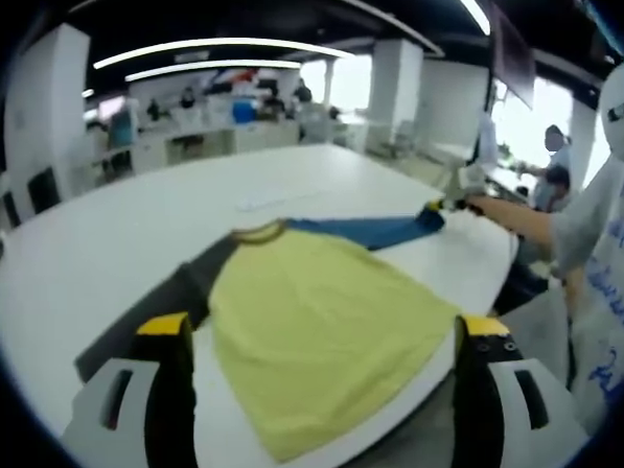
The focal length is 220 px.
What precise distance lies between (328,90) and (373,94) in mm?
1843

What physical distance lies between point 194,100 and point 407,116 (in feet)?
17.802

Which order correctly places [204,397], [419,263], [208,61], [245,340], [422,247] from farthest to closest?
[208,61], [422,247], [419,263], [245,340], [204,397]

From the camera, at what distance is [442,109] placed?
372.1 cm

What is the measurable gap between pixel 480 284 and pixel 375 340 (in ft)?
0.956

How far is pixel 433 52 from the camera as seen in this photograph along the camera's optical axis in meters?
3.157

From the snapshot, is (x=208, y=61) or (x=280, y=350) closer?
(x=280, y=350)

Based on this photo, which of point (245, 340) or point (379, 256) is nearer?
point (245, 340)

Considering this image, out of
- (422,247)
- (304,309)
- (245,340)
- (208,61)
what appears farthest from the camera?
(208,61)

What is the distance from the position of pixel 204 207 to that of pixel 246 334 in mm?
434

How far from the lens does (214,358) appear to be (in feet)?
0.833

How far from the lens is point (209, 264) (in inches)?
15.87

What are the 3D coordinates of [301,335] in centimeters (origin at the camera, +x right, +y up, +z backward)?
(-1.6, -14.8, -29.9)

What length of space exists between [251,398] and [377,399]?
15.8 centimetres

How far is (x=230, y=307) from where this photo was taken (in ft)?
1.068

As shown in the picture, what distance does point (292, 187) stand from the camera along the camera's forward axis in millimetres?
731

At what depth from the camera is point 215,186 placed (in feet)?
2.351

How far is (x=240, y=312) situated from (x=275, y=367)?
4.21 inches

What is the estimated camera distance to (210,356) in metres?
0.255

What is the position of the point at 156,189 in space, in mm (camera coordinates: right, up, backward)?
(-593, 160, -680)

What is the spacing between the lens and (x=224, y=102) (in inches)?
79.40

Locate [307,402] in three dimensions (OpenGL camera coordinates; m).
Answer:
(-0.008, -0.206, -0.214)
